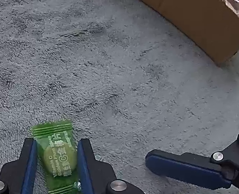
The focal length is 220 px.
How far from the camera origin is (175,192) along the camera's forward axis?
0.141 metres

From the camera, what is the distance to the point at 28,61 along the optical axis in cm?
14.1

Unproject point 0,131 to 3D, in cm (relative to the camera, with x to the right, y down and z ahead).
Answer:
(-6.9, 2.1, 11.2)

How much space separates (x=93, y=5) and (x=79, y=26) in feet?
0.123

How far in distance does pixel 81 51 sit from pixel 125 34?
0.051 m

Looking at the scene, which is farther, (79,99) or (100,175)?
(79,99)

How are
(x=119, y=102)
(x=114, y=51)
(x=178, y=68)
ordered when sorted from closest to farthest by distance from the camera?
1. (x=119, y=102)
2. (x=114, y=51)
3. (x=178, y=68)

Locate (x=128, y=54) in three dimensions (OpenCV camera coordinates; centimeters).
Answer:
(0.8, -3.6, 18.2)

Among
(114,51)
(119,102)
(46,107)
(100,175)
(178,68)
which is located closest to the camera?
(100,175)

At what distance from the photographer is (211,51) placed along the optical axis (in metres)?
0.226

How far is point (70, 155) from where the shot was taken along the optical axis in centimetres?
11.9

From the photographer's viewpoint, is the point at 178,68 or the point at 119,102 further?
the point at 178,68

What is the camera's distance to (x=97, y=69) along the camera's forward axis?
6.35 inches

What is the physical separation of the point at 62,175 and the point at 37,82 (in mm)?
64

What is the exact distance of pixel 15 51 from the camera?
14.1 cm

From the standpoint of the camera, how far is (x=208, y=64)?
225 mm

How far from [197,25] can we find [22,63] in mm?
179

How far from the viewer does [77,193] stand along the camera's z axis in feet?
0.378

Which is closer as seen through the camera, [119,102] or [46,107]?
[46,107]

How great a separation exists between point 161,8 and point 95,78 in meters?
0.127

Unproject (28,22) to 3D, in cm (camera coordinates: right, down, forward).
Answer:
(-7.1, -6.1, 15.6)

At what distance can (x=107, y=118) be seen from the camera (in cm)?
14.5

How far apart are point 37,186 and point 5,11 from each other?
0.143 meters
